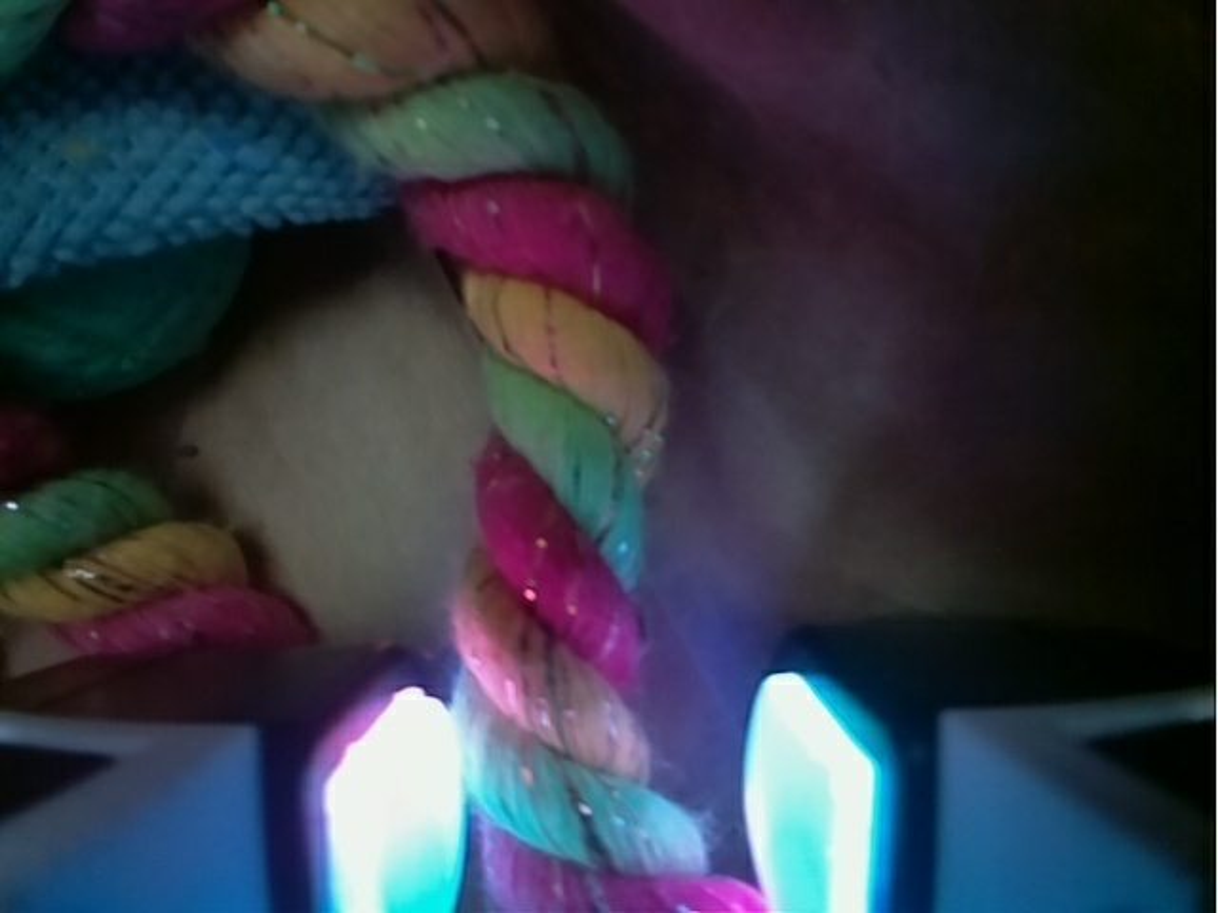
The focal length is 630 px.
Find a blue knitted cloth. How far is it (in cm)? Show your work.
Location: (134, 156)
Edges: (160, 54), (197, 241)
Size in pixels = √((197 - 160)² + (241 - 54)²) = 191 px
True size ≈ 1.7 cm
Depth = focal length · true size / size in pixels = 630 · 1.7 / 191 = 5.6 cm
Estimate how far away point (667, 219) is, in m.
0.07
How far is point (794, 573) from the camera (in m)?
0.07
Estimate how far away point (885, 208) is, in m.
0.07
